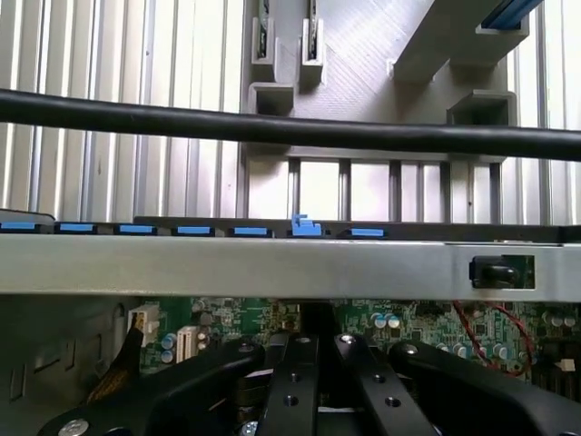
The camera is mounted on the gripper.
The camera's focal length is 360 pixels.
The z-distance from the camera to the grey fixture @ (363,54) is 10.9 in.
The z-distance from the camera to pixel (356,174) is 11.0 in.
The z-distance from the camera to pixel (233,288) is 4.0 in.
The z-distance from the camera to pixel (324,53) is 10.9 in.
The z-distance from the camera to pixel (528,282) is 4.1 in.
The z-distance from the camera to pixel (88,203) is 10.6 in.
